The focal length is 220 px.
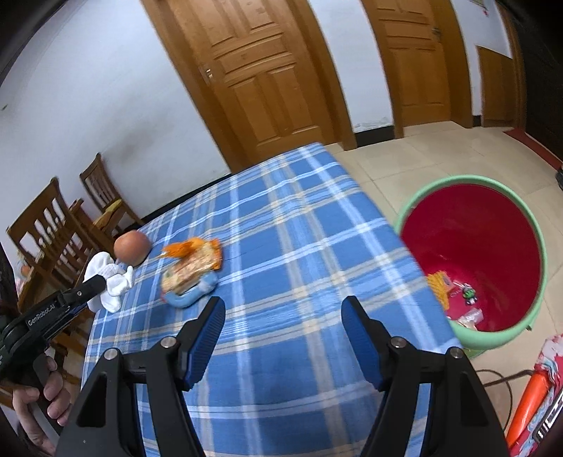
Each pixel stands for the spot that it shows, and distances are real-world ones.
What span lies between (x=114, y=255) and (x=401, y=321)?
1.52 m

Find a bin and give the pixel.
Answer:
(472, 260)

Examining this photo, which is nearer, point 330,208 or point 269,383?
point 269,383

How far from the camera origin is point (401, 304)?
0.16 m

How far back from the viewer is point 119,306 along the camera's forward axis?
0.553 feet

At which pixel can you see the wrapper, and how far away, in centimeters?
[192,269], 25.6 centimeters

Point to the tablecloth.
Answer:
(299, 229)

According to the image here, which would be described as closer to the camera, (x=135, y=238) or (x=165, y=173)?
(x=135, y=238)

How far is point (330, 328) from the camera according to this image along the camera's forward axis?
6.69 inches

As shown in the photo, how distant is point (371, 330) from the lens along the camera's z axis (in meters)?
0.08

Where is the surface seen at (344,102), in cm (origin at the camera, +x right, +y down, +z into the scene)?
(43.4, -99.4, 122.9)

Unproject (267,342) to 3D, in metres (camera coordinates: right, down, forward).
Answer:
(-0.013, 0.088, 0.181)

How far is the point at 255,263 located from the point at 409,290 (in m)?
0.17

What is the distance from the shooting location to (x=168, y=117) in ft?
3.92

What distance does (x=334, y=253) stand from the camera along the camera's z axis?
219mm

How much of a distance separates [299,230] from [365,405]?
201 millimetres

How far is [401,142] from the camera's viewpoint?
4.446 ft

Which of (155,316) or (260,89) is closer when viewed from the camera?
(155,316)

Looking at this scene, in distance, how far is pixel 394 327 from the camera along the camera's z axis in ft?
0.49

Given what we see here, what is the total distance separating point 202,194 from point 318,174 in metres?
0.26
